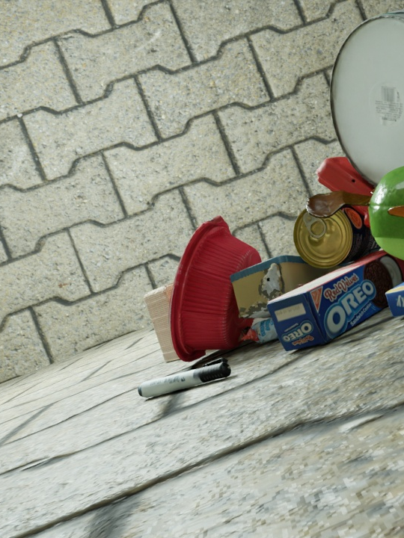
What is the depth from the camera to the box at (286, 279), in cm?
85.5
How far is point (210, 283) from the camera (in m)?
0.855
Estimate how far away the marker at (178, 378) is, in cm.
71.1
